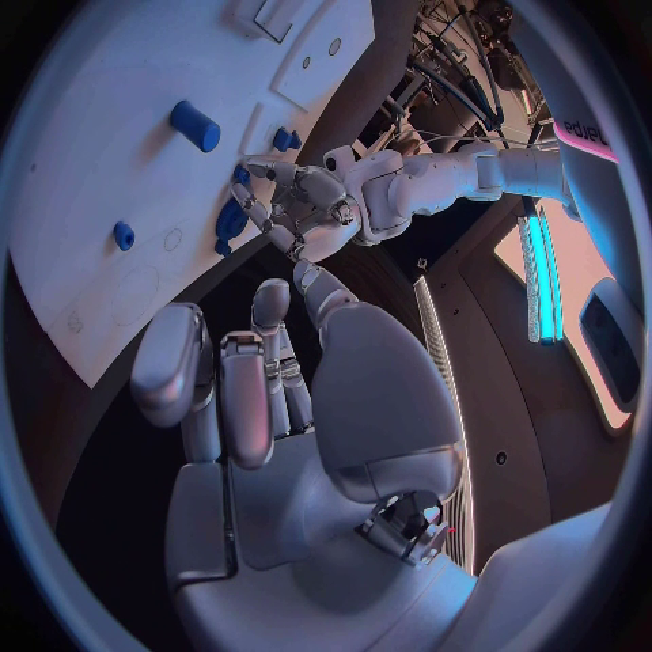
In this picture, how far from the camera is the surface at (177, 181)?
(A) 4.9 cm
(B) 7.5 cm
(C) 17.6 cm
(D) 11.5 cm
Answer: D
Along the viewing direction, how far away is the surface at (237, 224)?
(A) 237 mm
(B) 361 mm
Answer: A
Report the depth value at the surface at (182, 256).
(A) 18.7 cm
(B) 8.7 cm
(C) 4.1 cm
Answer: A
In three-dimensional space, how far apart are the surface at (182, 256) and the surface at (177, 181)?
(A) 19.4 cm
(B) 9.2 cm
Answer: B
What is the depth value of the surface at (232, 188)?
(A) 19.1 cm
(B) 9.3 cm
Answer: A
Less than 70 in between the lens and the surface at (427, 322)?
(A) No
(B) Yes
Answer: A
